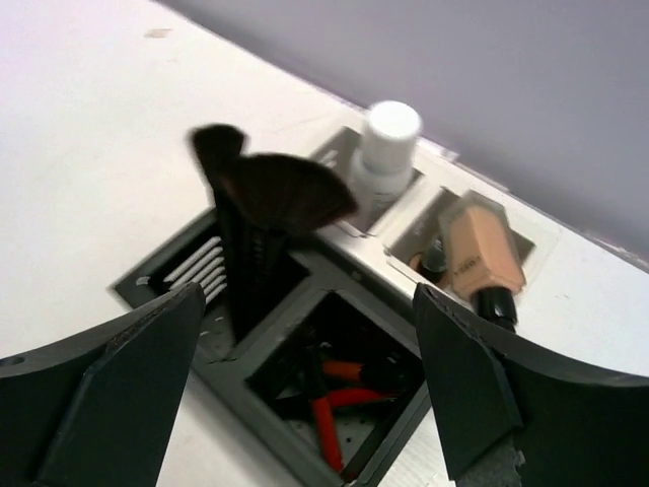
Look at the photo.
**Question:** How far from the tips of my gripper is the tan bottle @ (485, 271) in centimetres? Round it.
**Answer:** 13 cm

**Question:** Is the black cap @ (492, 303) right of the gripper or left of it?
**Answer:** Right

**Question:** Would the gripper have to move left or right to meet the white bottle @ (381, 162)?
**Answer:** Right

